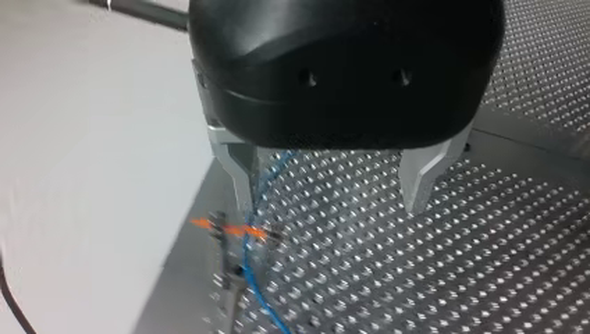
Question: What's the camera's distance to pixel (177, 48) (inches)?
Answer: About 23.5 in

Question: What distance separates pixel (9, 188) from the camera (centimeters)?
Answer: About 38.9 cm

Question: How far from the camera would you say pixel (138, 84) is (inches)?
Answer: About 20.7 in

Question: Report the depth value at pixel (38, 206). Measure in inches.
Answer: About 15.0 in

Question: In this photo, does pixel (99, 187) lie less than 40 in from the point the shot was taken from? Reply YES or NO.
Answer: YES

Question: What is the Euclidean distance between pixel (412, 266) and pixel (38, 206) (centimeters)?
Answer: About 34.8 cm

